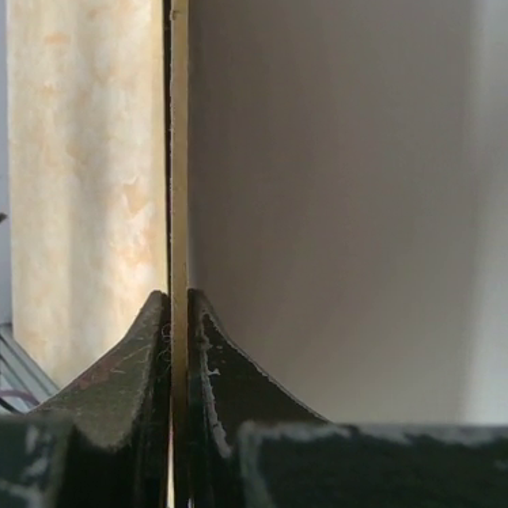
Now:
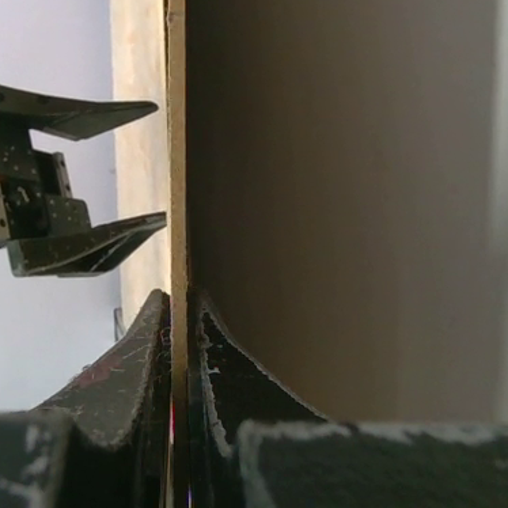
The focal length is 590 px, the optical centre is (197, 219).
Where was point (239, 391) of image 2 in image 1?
on the gripper
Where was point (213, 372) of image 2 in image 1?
on the gripper
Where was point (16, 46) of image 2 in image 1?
out of view
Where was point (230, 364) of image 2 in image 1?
on the gripper
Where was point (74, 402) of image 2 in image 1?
on the gripper
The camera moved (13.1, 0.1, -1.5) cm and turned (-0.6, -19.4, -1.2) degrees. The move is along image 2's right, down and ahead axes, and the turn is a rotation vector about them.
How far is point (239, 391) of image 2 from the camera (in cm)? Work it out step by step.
Same point in image 1: it moves with the camera, so can't triangulate
Depth by eye ≈ 8.4 cm
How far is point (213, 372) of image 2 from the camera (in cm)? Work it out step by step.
Same point in image 1: it moves with the camera, so can't triangulate
Depth by eye ≈ 9.2 cm
